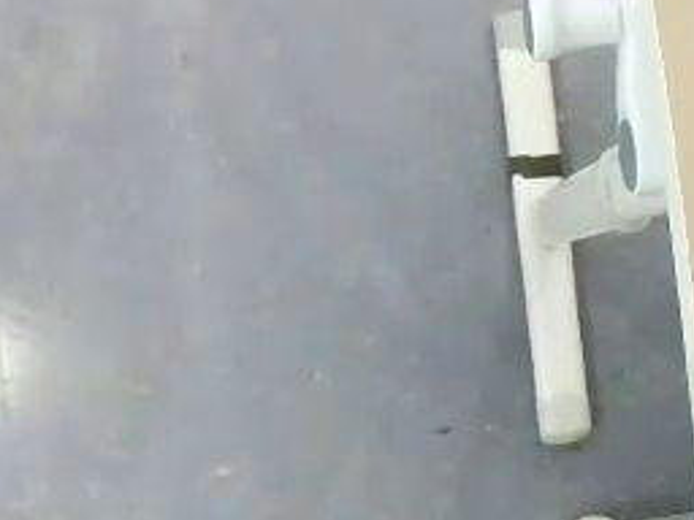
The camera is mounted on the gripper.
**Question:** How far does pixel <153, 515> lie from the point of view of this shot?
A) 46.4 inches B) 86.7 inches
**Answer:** A

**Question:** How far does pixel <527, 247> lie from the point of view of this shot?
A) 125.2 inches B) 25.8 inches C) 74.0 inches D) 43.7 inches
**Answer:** D

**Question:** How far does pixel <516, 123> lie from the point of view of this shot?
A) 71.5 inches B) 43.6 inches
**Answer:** B

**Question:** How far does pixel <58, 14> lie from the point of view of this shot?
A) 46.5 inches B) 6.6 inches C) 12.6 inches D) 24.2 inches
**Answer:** A

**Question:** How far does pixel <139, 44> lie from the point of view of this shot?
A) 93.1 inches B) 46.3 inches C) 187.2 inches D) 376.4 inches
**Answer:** B

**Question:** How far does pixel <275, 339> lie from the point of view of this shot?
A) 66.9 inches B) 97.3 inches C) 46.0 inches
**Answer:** C

